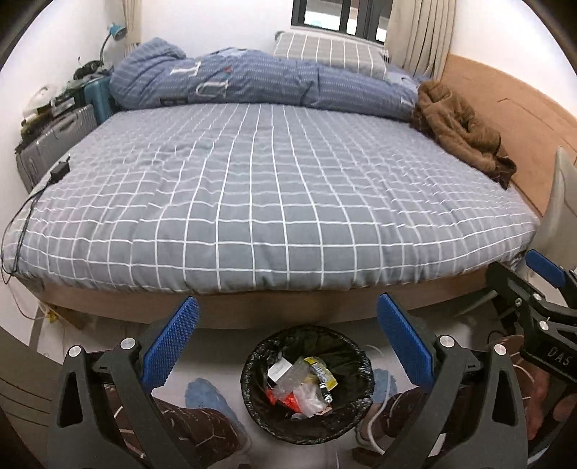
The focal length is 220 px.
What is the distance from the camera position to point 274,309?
1.320ft

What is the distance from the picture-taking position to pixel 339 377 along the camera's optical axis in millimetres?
493

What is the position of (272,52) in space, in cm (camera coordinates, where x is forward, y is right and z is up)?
(86.5, -7.5, 97.1)

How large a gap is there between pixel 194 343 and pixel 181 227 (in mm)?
533

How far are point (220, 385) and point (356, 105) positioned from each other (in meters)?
1.250

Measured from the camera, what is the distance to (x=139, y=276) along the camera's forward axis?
10.88 inches

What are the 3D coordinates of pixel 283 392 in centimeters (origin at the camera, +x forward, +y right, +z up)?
(48.7, -0.7, -41.4)

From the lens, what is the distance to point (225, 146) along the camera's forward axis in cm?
49.5

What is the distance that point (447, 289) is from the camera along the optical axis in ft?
1.553

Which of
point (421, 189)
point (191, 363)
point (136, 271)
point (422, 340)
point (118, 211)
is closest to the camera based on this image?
point (422, 340)

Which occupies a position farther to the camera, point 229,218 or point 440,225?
point 440,225

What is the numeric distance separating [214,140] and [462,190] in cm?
71.0

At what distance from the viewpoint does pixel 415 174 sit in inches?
20.09

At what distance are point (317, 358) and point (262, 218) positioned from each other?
17.32 inches

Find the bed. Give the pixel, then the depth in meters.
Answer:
[273,188], 0.386 meters

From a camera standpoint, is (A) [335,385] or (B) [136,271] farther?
(A) [335,385]

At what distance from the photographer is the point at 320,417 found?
0.414 m

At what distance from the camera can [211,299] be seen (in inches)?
13.94

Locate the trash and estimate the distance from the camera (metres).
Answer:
[299,382], 0.499 metres
